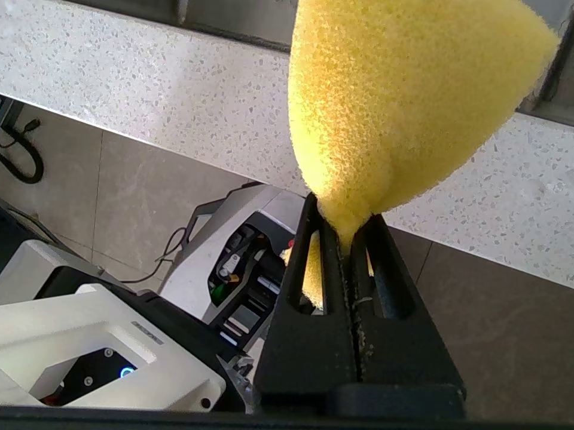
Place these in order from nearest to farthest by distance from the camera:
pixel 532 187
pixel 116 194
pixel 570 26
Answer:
pixel 532 187 → pixel 570 26 → pixel 116 194

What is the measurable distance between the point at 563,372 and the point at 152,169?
1517 mm

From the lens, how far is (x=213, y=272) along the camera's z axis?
3.802ft

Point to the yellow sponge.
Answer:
(396, 101)

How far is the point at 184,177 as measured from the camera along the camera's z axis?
56.57 inches

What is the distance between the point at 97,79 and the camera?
356 mm

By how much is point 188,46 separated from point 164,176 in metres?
1.206

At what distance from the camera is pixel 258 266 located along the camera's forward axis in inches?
44.58

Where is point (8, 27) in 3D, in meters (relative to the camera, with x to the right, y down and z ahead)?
(-0.270, -0.183, 0.380)

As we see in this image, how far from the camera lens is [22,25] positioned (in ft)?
1.227

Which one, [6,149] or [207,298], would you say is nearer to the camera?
[207,298]

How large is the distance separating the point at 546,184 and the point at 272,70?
0.214 metres

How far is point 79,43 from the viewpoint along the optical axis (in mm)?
356

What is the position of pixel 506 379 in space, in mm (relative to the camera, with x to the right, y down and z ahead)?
(673, 506, 1143)

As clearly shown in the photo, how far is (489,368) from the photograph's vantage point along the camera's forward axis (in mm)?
1154

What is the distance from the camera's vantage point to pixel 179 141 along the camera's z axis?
0.341 m

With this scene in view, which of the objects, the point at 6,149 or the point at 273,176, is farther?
the point at 6,149

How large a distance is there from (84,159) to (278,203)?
972 millimetres
